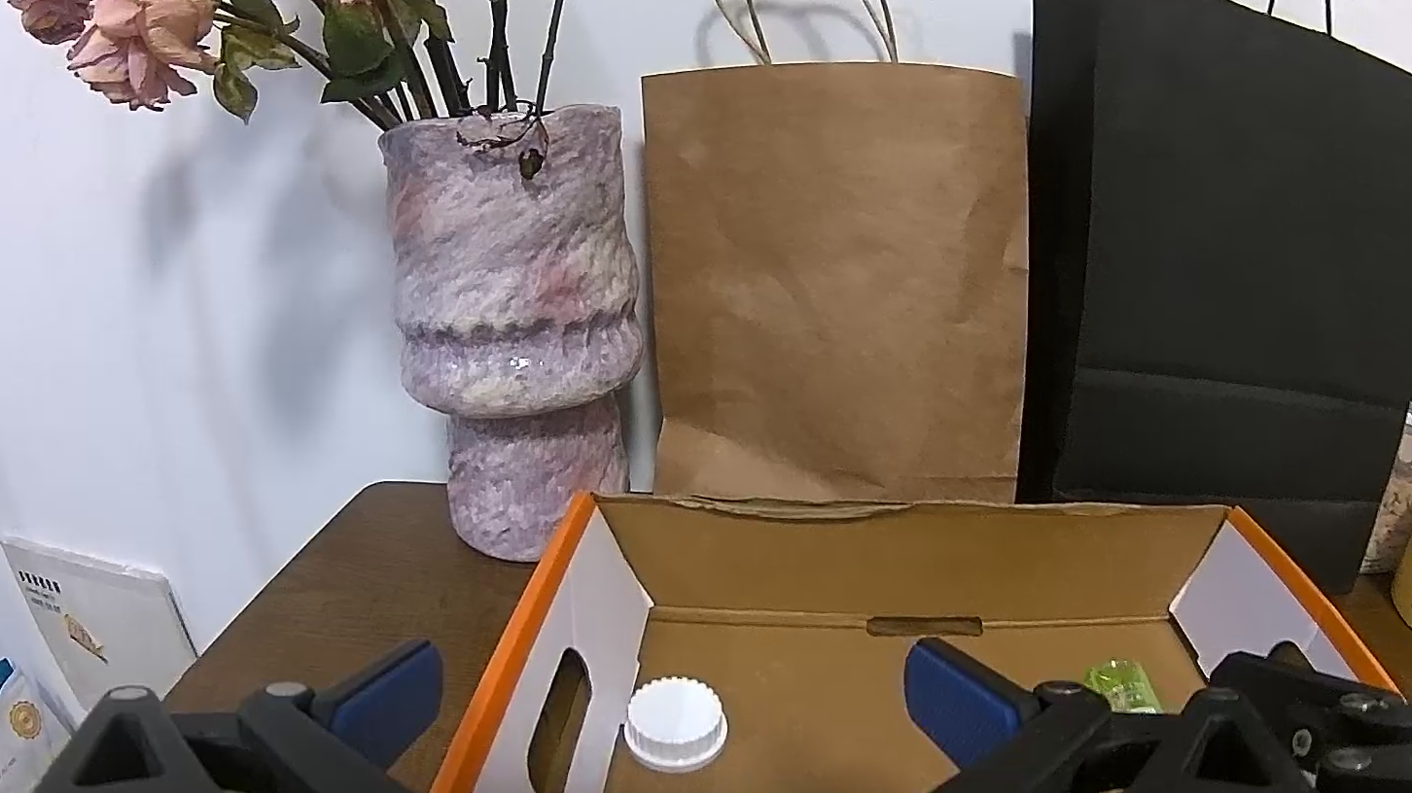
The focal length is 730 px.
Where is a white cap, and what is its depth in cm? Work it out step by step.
Position in the image: (677, 727)
Edges: (625, 725), (726, 725)
Apparent span = 726 - 625 = 101 px
Physical span: about 3.9 cm
Distance = focal length * physical span / apparent span = 730 * 3.9 / 101 = 28.2 cm
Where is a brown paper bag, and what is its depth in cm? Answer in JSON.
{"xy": [838, 214], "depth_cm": 34.1}
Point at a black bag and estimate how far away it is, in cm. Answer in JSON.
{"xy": [1233, 174], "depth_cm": 25.0}
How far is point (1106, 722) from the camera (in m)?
0.082
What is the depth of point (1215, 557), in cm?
28.9
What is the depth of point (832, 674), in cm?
30.8
